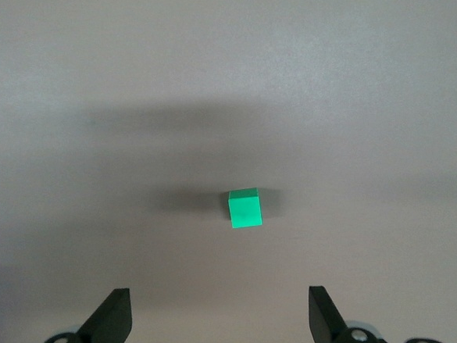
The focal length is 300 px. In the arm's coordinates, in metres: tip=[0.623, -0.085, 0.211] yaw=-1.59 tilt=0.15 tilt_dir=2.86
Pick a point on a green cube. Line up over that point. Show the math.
Green cube: pixel (245, 209)
Where the gripper would land: (236, 184)
Gap right in the picture ≈ 0.011 m
Gap up in the picture ≈ -0.021 m
Picture right, in the arm's axes = (cos(yaw), sin(yaw)) = (cos(-1.59), sin(-1.59)) = (-0.019, -1.000)
Picture up, in the arm's axes = (-sin(yaw), cos(yaw)) = (1.000, -0.019)
Move = gap right × picture right + gap up × picture up = 0.011 × (-0.019, -1.000) + (-0.021) × (1.000, -0.019) = (-0.021, -0.011) m
New position = tip + move = (0.623, -0.085) + (-0.021, -0.011) = (0.602, -0.096) m
Distance to move = √((-0.021)² + (-0.011)²) = 0.024 m
Lined up already (within 0.02 m)? 0.024 ≥ 0.02, so no
